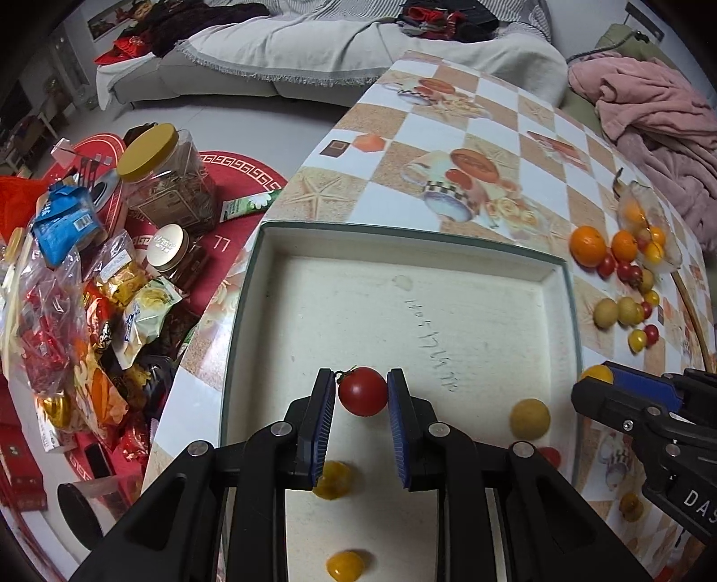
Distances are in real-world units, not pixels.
**need distance the spot at pixel x=522, y=408 to the spot at pixel x=148, y=294**
About 40.9 cm.

**Depth of the spot at pixel x=376, y=455 from the viewer?**
About 14.3 cm.

**How far is the spot at pixel x=553, y=391 from where the picture was taken?**
About 15.8 cm.

**What's the z-distance of the spot at pixel x=493, y=380 from the camera?**
About 16.0 cm.

**Depth check: which is nearer the camera, the spot at pixel x=148, y=294 or the spot at pixel x=522, y=408?**
The spot at pixel x=522, y=408.

**What's the distance from my viewpoint to the spot at pixel x=205, y=404?**
About 15.2 cm.

**The spot at pixel x=465, y=127 — depth?**
About 24.8 cm.

**how far apart the spot at pixel x=465, y=127 and the spot at pixel x=205, y=404**
About 35.7 cm.

